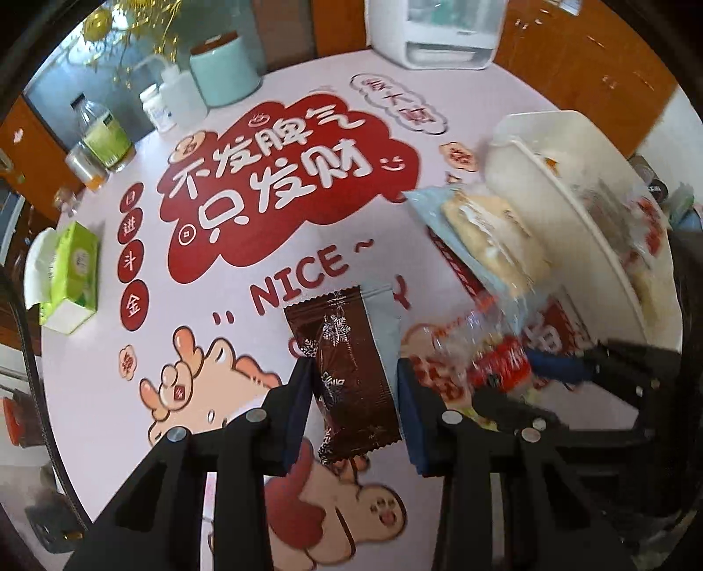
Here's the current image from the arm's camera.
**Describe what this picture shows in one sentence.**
A black gripper holds a brown wrapped snack above a pale pink table surface decorated with cartoon drawings and red Chinese lettering, with more snacks and a white bin on the right and bottles along the far left edge.

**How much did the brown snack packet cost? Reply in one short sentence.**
The photo doesn't show what the packet cost, so I can't tell.

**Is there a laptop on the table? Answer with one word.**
No

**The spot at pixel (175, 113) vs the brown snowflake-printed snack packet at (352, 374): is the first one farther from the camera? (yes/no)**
yes

